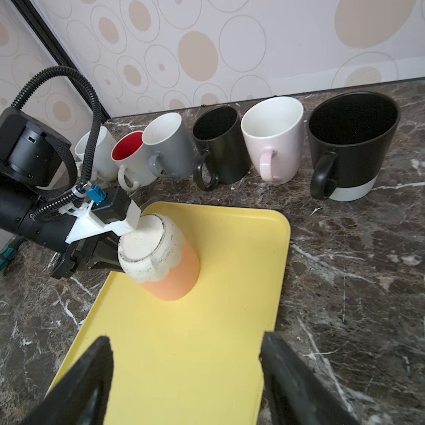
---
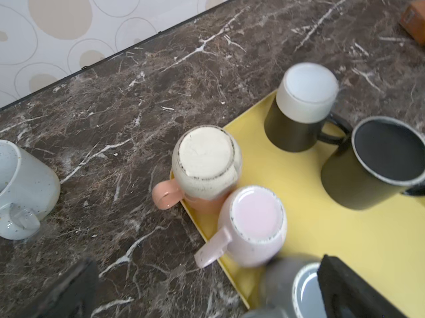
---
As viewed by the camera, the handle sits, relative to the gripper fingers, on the left.
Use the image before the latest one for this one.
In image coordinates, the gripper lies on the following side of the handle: left.
